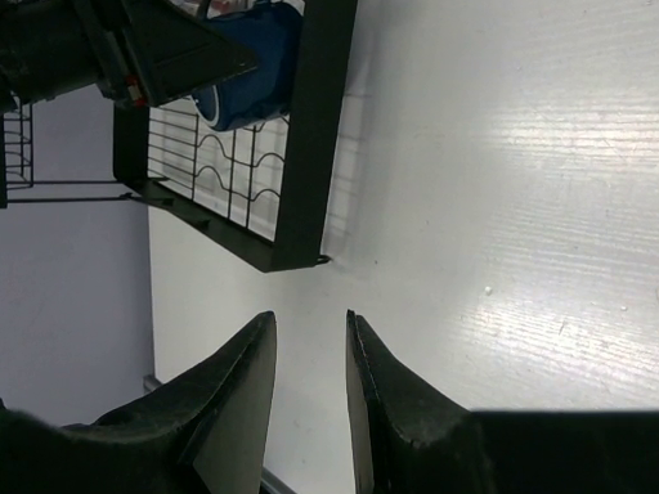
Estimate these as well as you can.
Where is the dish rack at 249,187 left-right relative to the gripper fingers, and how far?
79 mm to the left.

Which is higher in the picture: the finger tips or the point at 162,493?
The finger tips.

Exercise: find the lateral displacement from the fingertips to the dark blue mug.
51 mm to the left.

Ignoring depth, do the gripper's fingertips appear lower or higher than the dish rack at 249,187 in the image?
Lower.

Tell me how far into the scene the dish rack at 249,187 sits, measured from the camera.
Approximately 530 mm.

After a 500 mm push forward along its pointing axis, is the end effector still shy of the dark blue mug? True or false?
False.

